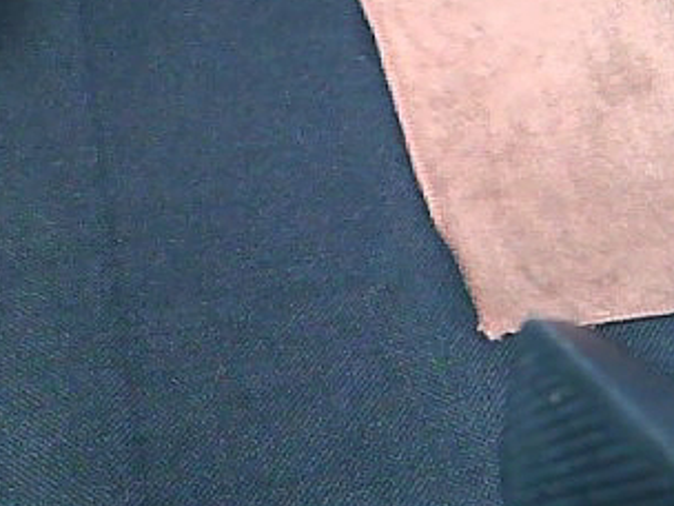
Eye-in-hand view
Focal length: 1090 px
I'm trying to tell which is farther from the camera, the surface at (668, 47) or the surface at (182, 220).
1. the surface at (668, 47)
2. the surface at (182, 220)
1
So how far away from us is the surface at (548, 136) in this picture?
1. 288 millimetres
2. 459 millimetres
2
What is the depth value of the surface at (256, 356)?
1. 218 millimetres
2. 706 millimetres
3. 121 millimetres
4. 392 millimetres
4
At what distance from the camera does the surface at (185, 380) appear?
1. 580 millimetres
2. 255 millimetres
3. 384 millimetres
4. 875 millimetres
3
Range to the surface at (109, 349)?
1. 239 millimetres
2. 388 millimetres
2
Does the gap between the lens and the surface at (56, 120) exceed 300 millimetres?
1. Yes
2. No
1
